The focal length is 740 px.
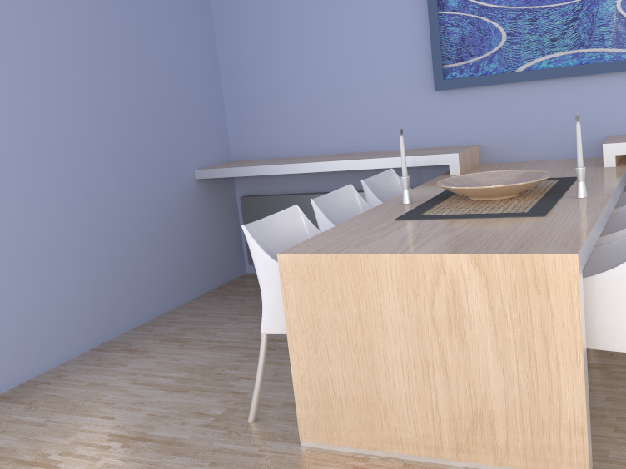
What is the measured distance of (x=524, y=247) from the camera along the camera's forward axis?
226cm

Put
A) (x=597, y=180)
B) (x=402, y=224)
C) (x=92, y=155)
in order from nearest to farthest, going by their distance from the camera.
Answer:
(x=402, y=224) → (x=597, y=180) → (x=92, y=155)

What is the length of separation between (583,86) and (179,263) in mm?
2703

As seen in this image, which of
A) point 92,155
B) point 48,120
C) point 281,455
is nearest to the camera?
point 281,455

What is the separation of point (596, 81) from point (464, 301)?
242cm

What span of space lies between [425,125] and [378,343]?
97.4 inches

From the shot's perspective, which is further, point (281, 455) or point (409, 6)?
point (409, 6)

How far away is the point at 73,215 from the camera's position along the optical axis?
4019mm

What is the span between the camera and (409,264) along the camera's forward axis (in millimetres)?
2353

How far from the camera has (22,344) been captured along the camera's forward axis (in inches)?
146

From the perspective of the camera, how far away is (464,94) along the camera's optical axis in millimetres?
4492

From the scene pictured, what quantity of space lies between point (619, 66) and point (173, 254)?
2891 millimetres

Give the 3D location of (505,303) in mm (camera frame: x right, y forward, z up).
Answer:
(586, 2237, -211)

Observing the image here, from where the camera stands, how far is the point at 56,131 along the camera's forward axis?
12.9ft

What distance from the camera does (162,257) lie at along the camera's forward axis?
4673 mm

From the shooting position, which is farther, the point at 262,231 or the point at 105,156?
the point at 105,156

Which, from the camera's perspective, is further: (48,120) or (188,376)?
(48,120)

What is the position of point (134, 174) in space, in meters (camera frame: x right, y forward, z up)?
(-1.07, 4.45, 0.36)

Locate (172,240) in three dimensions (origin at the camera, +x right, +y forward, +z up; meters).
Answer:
(-0.90, 4.76, -0.04)

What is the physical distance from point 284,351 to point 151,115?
5.91 feet

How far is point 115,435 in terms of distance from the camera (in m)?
2.98

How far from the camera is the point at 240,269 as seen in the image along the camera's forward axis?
17.9ft

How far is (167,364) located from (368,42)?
7.81 feet
